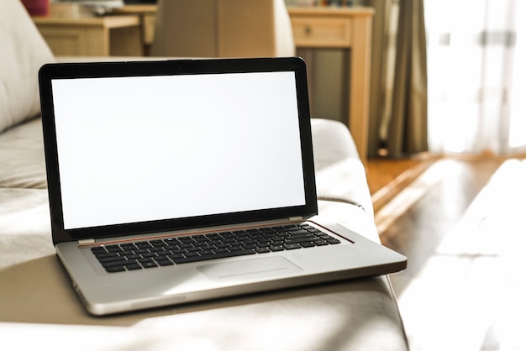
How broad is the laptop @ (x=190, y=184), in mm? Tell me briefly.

In reality, the laptop @ (x=190, y=184) is 320 millimeters wide.

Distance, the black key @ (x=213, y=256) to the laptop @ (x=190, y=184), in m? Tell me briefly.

Straight-line distance, the black key @ (x=213, y=256) to the laptop @ (x=190, y=184): 0.176 meters.

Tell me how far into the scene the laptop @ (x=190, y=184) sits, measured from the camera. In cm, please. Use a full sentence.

The camera sees the laptop @ (x=190, y=184) at a depth of 134.1 centimeters.

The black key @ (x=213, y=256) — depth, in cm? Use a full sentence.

From the lens, the black key @ (x=213, y=256) is about 118.8 centimeters away.

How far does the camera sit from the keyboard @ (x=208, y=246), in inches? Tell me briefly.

The keyboard @ (x=208, y=246) lies at roughly 48.1 inches from the camera.

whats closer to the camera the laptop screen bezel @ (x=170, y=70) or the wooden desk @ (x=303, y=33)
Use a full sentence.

In this photo, of the laptop screen bezel @ (x=170, y=70) and the wooden desk @ (x=303, y=33), the one closer to the camera is the laptop screen bezel.

